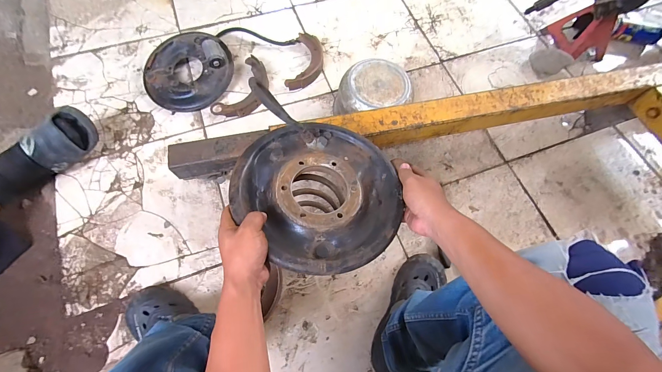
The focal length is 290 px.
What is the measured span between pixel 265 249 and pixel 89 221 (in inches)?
25.08

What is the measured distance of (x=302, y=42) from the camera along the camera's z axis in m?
0.960

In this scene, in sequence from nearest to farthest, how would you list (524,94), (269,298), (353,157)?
(353,157) → (269,298) → (524,94)

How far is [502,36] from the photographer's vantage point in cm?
99.8

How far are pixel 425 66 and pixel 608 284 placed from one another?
0.828 m

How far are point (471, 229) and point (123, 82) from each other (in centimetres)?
103.6

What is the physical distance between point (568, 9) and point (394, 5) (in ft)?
2.073

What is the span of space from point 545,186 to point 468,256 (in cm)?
66.5

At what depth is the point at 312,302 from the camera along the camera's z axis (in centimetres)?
68.2

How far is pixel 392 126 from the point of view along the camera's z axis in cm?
68.2

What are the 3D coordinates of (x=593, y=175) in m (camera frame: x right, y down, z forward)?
(0.762, -0.030, 0.835)

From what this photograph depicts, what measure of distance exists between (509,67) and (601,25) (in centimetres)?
25.8

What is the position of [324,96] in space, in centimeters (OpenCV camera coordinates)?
(-2.0, -28.0, 89.7)

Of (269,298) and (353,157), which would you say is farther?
(269,298)

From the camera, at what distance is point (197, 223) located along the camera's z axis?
0.752 m

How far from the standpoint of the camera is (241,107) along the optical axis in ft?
2.747

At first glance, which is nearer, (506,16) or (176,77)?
(176,77)

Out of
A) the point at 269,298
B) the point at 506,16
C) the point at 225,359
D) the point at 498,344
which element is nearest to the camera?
the point at 225,359

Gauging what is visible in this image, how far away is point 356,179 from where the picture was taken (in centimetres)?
48.5

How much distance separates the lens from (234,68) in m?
0.919

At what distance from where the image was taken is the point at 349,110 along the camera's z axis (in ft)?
2.528

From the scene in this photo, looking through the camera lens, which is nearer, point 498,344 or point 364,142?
point 498,344

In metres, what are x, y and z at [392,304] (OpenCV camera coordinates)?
(0.140, 0.270, 0.657)
